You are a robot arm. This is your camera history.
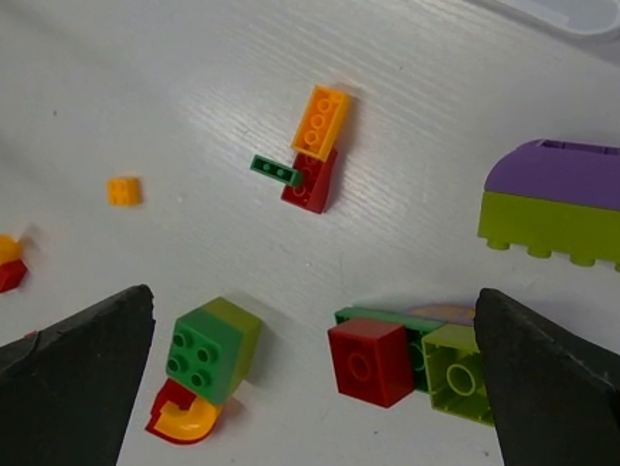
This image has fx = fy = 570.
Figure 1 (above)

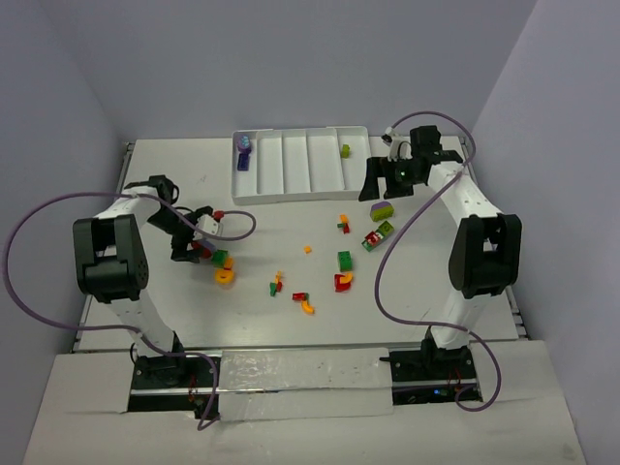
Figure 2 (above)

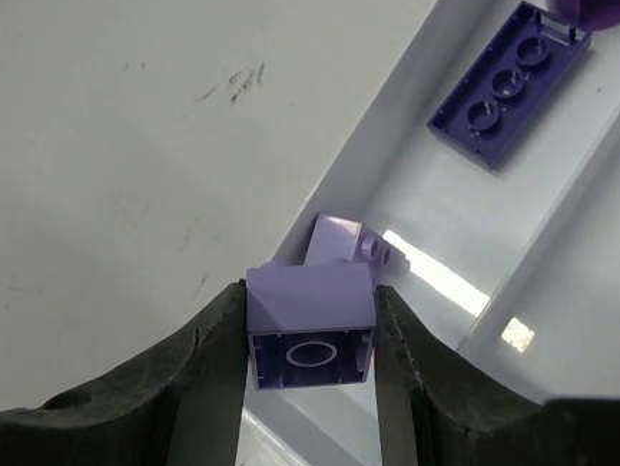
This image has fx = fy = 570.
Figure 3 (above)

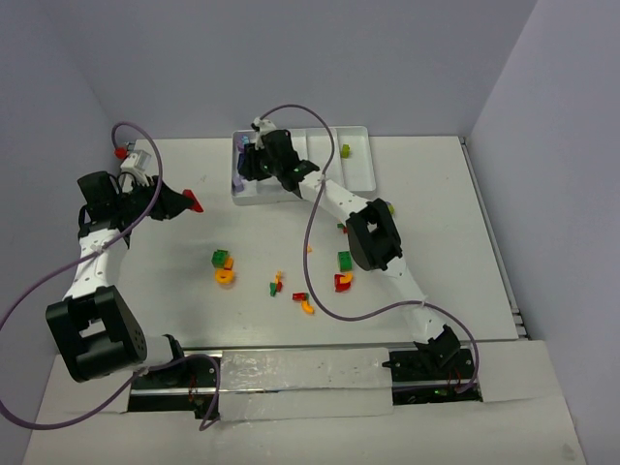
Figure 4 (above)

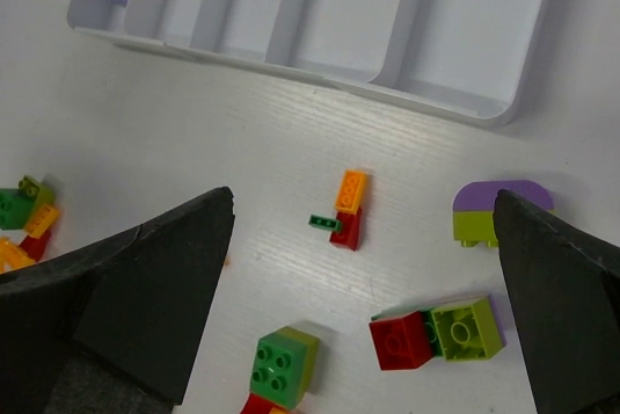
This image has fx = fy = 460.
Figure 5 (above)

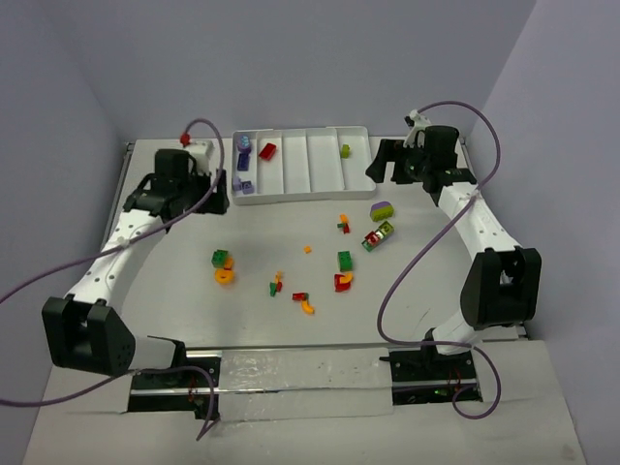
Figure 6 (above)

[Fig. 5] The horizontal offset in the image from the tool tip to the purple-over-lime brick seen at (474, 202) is 6.8 cm to the right.
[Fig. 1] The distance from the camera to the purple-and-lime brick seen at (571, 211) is 20.6 cm.
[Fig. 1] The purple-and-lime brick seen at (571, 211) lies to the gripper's right.
